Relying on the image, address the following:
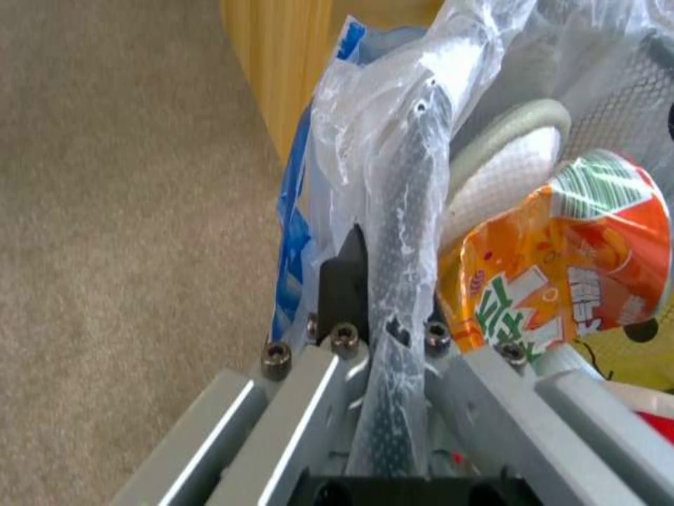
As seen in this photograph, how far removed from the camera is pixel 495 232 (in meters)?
0.152

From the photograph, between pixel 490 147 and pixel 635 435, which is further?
pixel 490 147

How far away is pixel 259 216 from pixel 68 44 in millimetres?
406

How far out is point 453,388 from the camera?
90mm

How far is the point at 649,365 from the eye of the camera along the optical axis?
205 millimetres

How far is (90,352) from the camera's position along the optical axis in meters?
0.386

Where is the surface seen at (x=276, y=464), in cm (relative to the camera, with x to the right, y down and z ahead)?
(-1.1, 3.0, 6.5)

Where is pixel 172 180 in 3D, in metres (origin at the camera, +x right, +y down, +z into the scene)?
(-0.240, -0.082, 0.502)

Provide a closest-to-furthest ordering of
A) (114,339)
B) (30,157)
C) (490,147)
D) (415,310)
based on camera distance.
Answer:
(415,310)
(490,147)
(114,339)
(30,157)

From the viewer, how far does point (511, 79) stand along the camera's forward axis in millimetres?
146

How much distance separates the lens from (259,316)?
17.58 inches

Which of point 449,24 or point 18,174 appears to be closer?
point 449,24

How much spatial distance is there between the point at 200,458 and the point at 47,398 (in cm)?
41.1

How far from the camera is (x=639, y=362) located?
20.8 centimetres

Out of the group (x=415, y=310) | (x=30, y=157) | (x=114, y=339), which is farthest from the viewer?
(x=30, y=157)

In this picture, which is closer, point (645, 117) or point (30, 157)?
point (645, 117)

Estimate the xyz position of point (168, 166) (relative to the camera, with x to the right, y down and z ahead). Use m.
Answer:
(-0.250, -0.100, 0.511)

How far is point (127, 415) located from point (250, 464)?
15.06 inches

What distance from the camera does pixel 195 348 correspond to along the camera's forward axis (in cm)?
41.3

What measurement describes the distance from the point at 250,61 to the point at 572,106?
54.1 cm

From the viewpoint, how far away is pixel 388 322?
0.312 ft

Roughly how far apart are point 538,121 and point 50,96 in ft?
2.150

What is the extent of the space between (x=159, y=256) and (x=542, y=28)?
45.2 centimetres
